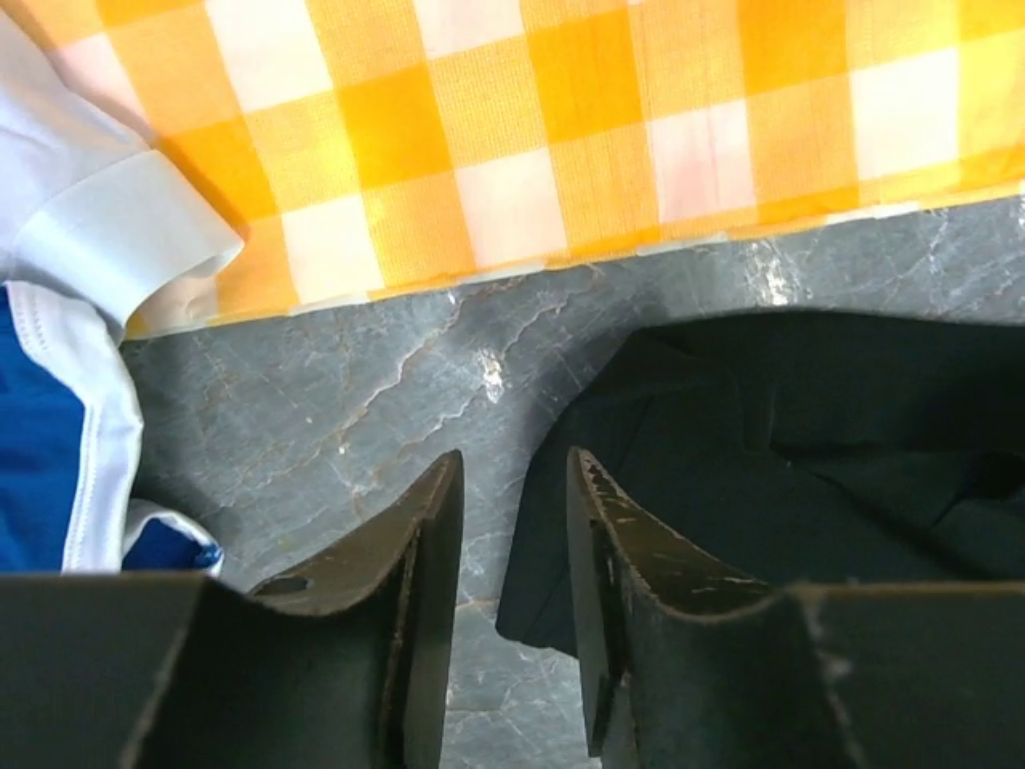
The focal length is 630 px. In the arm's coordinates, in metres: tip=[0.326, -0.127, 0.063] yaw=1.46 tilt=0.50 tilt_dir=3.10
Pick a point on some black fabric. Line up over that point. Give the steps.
Black fabric: at (820, 447)
Going straight down, the gripper lands at: (522, 385)
Error right in the image ≈ 0.095 m
Error up in the image ≈ -0.020 m
Image right, in the arm's axes = (cos(yaw), sin(yaw)) = (cos(1.46), sin(1.46)) = (0.111, 0.994)
Image up, in the arm's axes = (-sin(yaw), cos(yaw)) = (-0.994, 0.111)
Move = error right * image right + error up * image up = 0.095 * (0.111, 0.994) + (-0.020) * (-0.994, 0.111) = (0.030, 0.092) m
Target = tip + move = (0.326, -0.127) + (0.030, 0.092) = (0.356, -0.035) m
Distance to move = sqrt(0.030^2 + 0.092^2) = 0.097 m
Lined up before moving (within 0.02 m)? 0.097 >= 0.02, so no
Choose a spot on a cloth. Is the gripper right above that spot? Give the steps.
Cloth: at (389, 148)
Going straight down, the gripper lands at: (522, 385)
Error right in the image ≈ -0.034 m
Error up in the image ≈ 0.071 m
Image right, in the arm's axes = (cos(yaw), sin(yaw)) = (cos(1.46), sin(1.46)) = (0.111, 0.994)
Image up, in the arm's axes = (-sin(yaw), cos(yaw)) = (-0.994, 0.111)
Move = error right * image right + error up * image up = -0.034 * (0.111, 0.994) + 0.071 * (-0.994, 0.111) = (-0.074, -0.026) m
Target = tip + move = (0.326, -0.127) + (-0.074, -0.026) = (0.252, -0.153) m
Distance to move = sqrt((-0.074)^2 + (-0.026)^2) = 0.078 m
Lined up (within 0.02 m)? 0.078 >= 0.02, so no
